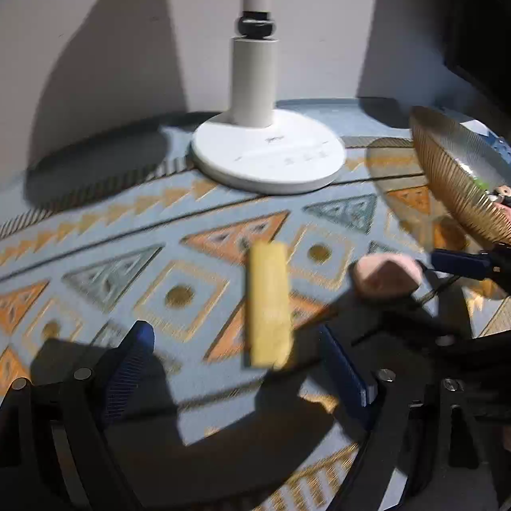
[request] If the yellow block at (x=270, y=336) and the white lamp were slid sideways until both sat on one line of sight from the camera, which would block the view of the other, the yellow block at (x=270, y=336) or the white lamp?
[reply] the yellow block
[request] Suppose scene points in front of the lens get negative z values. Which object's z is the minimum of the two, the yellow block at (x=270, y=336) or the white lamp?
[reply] the white lamp
